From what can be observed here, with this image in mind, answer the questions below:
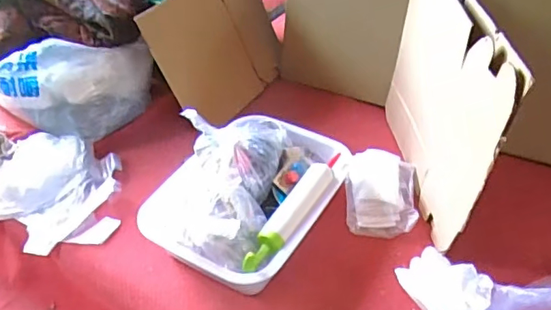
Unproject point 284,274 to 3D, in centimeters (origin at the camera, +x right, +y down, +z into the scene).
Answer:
(1.1, 16.0, 69.3)

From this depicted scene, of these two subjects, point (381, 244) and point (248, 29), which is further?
point (248, 29)

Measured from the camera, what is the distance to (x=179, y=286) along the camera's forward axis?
0.694m

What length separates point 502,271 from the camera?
700 millimetres

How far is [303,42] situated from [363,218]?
42.0cm

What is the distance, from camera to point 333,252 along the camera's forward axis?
2.382 ft

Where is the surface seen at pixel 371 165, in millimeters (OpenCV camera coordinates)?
(156, 17, 836)

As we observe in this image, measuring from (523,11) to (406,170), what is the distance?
29.6 centimetres

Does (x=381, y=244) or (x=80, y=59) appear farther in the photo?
(x=80, y=59)

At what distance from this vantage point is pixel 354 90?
1.022 m

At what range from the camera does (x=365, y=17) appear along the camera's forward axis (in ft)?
3.096

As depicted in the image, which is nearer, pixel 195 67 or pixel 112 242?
pixel 112 242

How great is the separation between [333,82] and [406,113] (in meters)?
0.202

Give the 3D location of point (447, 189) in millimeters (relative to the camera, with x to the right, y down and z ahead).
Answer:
(241, 48, 724)

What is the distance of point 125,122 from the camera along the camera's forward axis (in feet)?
3.197

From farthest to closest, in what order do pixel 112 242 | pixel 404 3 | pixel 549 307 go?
1. pixel 404 3
2. pixel 112 242
3. pixel 549 307

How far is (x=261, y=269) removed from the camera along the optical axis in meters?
0.634

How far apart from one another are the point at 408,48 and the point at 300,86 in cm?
27.0

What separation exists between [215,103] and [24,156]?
34.9 cm

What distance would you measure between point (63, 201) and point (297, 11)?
553mm

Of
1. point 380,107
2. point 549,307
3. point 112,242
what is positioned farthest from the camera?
point 380,107

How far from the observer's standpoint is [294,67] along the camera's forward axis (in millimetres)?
1070

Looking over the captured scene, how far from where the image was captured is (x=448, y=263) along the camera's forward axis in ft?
2.283
